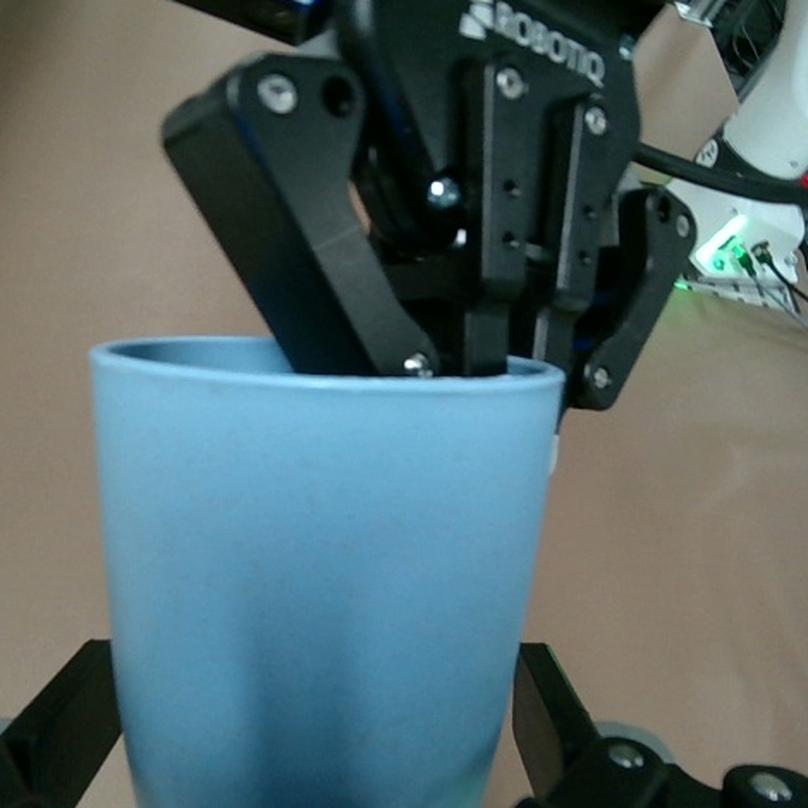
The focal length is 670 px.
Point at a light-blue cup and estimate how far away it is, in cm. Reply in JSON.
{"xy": [320, 540], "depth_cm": 10.8}
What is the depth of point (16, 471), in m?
0.542
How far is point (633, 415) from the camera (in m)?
0.740
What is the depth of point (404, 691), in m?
0.116
